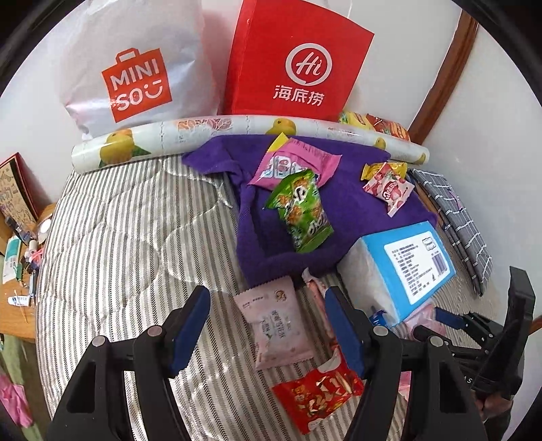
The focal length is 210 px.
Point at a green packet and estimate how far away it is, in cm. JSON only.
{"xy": [296, 196], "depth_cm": 20.2}
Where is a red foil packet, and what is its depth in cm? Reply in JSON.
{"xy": [386, 186], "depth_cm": 29.9}
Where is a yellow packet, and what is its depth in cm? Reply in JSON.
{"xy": [399, 167], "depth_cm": 29.8}
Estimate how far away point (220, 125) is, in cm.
25.8
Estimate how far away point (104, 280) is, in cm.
15.7
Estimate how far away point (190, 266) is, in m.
0.190
